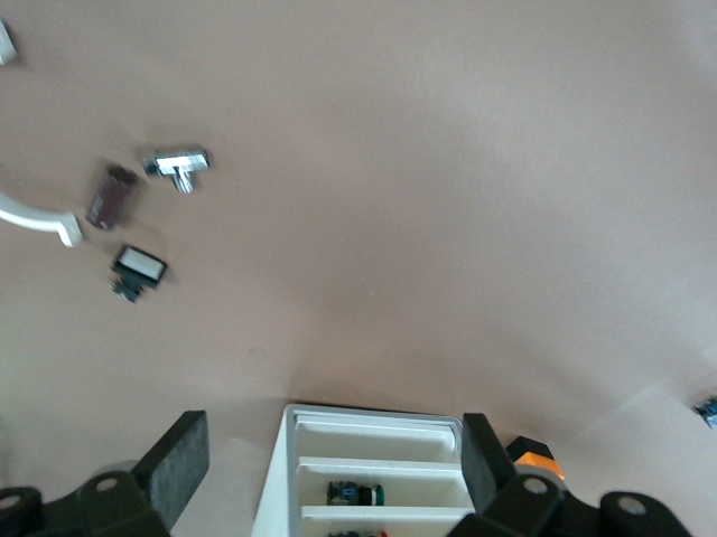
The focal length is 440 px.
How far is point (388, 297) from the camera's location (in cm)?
55.2

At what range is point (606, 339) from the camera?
2.107 feet

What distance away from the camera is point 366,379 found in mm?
630

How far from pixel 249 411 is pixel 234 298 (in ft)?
0.679

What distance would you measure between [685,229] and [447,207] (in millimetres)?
319

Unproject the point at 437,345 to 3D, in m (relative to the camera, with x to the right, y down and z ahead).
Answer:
(0.106, 0.101, 0.608)

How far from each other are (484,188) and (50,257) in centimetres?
48.3

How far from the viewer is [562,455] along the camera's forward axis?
0.801 meters

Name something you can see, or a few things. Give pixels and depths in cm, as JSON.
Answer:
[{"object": "silver T-piece", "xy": [179, 168], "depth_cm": 41.5}, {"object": "dark block", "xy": [110, 196], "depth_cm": 41.7}, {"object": "white curved strip", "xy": [39, 218], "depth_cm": 43.2}]

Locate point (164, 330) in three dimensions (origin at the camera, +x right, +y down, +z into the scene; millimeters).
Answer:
(-248, 72, 541)

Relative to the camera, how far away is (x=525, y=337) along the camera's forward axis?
0.620 meters

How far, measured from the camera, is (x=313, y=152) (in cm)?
44.0

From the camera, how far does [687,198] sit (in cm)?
52.0

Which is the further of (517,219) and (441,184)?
(517,219)

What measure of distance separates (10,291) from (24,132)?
0.638ft

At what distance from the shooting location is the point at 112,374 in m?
0.571

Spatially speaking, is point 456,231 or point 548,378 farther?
point 548,378

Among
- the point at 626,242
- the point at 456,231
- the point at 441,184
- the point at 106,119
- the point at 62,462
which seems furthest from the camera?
the point at 62,462
